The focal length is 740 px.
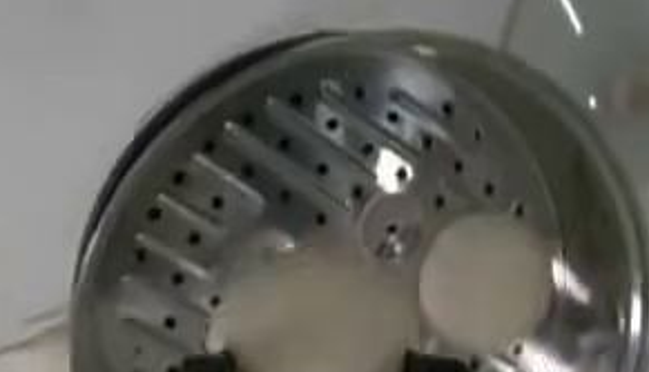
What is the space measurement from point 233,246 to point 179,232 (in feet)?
0.10

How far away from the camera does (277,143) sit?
39.1cm

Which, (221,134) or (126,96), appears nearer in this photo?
(221,134)

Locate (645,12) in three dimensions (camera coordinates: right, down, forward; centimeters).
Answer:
(26.2, -14.3, 62.3)

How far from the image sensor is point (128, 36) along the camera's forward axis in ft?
1.66

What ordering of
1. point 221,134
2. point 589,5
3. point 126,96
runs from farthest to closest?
point 589,5, point 126,96, point 221,134

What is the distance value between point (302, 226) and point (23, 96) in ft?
0.74

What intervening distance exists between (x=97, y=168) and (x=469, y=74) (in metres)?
0.27

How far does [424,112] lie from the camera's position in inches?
16.25

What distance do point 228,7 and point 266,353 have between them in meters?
0.34

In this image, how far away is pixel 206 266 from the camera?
0.39 m

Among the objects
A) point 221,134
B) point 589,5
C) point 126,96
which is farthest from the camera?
point 589,5

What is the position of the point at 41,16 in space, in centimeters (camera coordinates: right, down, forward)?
(-19.0, -11.3, 48.6)

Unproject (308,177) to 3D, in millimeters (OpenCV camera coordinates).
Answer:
(-9, -5, 399)

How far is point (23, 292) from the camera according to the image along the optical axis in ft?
1.66

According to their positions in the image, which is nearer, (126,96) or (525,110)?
(525,110)

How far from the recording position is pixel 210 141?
379 millimetres

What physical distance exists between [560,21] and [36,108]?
40.5cm

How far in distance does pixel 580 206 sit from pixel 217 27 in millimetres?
272

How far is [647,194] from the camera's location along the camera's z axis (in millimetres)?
412

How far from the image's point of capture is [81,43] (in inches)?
19.54

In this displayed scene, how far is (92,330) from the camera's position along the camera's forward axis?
31.7 centimetres
